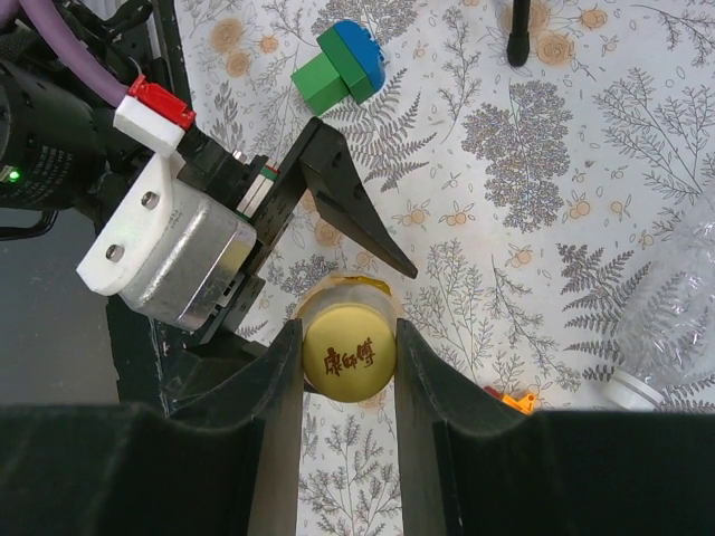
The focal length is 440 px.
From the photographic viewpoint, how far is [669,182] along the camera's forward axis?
0.33 meters

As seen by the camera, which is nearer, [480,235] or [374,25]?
[480,235]

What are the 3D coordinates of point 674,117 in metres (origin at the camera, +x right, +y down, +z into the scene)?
(0.247, -0.121, 0.339)

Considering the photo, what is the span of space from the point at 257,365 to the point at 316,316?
1.32 inches

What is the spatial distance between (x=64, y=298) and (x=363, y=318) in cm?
48.0

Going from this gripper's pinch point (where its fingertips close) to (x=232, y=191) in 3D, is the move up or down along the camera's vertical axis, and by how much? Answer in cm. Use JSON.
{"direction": "up", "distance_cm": 5.5}

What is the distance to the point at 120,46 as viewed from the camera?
0.50 m

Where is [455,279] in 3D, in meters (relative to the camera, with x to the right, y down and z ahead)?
(0.081, 0.006, 0.368)

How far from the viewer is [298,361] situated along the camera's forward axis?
0.10m

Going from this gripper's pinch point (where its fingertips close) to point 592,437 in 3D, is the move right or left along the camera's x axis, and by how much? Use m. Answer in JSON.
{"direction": "right", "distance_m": 0.019}

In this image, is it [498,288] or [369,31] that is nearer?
[498,288]

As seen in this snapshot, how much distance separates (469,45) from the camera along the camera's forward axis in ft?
1.29

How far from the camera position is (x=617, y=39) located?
0.36 meters

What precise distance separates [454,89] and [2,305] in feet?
1.81

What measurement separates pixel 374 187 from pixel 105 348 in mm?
327

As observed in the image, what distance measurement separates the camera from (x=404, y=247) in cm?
38.4

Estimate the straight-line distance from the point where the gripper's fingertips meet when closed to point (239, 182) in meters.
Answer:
0.09

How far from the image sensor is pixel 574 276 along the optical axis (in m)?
0.34

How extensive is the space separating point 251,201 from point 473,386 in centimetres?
13.8

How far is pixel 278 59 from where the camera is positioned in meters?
0.45

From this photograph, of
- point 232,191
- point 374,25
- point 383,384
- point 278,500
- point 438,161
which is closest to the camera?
point 278,500

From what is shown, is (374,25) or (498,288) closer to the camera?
(498,288)

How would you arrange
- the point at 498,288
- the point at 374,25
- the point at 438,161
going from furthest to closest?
the point at 374,25 > the point at 438,161 > the point at 498,288

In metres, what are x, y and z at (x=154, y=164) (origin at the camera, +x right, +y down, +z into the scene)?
(-0.069, -0.037, 0.148)

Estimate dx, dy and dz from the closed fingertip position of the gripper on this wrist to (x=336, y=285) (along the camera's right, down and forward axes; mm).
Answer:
(-6, -15, -2)

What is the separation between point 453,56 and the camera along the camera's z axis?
396mm

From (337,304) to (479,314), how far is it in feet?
0.82
